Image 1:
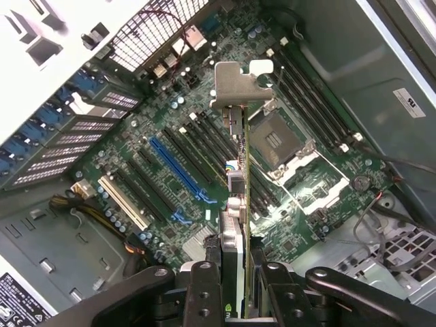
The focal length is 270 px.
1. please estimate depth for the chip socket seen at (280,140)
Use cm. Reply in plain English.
33.5 cm, roughly.
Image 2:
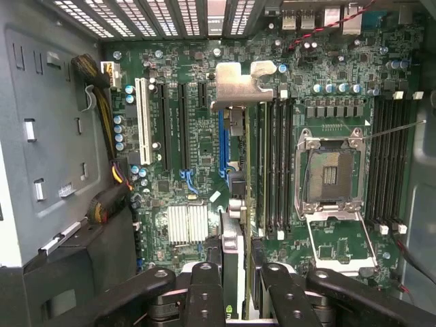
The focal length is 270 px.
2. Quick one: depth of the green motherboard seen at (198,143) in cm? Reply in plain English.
28.5 cm.
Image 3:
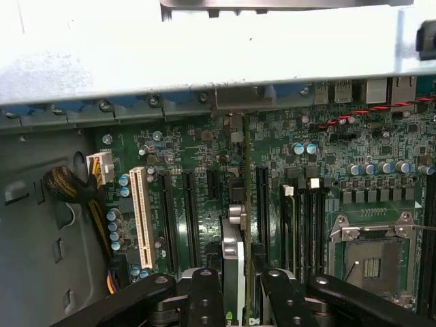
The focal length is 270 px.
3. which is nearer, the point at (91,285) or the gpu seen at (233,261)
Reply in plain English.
The gpu seen at (233,261) is closer.
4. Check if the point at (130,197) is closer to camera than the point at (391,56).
No.
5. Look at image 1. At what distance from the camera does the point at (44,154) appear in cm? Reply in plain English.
Roughly 25.0 cm.
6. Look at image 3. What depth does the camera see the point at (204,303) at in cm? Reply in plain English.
Around 8.3 cm.
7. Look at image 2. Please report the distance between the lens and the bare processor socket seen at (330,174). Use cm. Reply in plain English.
Roughly 29.3 cm.
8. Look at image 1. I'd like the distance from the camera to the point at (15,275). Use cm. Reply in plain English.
It's roughly 21.5 cm from the lens.
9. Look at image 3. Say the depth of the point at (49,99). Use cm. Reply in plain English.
About 7.0 cm.
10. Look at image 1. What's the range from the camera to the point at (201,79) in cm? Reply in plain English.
The camera is 32.9 cm from the point at (201,79).
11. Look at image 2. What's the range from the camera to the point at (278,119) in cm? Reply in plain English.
It's about 27.9 cm away.
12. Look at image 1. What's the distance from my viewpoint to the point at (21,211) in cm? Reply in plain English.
I'd say 25.7 cm.
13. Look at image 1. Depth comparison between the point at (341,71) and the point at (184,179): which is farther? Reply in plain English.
Looks like the point at (184,179).
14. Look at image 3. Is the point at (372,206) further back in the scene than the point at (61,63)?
Yes.
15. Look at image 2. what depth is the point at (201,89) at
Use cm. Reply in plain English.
26.6 cm, roughly.
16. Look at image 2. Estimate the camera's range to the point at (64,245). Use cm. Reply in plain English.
That's 18.5 cm.
